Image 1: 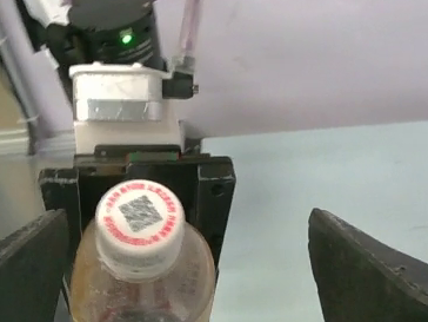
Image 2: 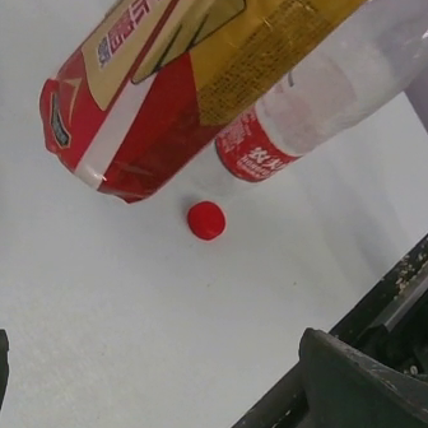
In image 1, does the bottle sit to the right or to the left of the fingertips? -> left
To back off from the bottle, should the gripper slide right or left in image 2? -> left
